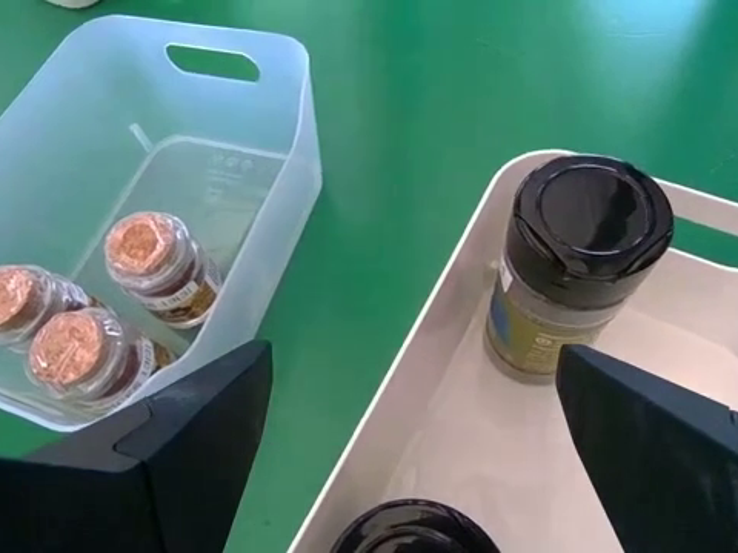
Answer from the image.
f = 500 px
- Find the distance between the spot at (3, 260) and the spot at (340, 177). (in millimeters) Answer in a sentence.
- The segment joining the spot at (3, 260) and the spot at (340, 177) has a length of 182 mm.
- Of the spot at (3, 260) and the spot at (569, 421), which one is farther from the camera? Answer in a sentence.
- Comparing the spot at (3, 260) and the spot at (569, 421), the more distant object is the spot at (3, 260).
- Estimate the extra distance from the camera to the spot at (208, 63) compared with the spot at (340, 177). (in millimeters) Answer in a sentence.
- Relative to the spot at (340, 177), the spot at (208, 63) is further back by 50 mm.
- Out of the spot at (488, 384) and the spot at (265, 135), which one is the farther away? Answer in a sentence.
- Out of the spot at (488, 384) and the spot at (265, 135), the one further from the camera is the spot at (265, 135).
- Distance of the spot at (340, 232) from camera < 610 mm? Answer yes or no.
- yes
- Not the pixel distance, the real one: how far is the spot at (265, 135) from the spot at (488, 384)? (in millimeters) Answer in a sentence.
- The actual distance between the spot at (265, 135) and the spot at (488, 384) is close to 191 mm.
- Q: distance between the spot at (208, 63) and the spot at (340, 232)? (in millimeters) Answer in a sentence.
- Taking depth into account, the spot at (208, 63) and the spot at (340, 232) are 172 mm apart.
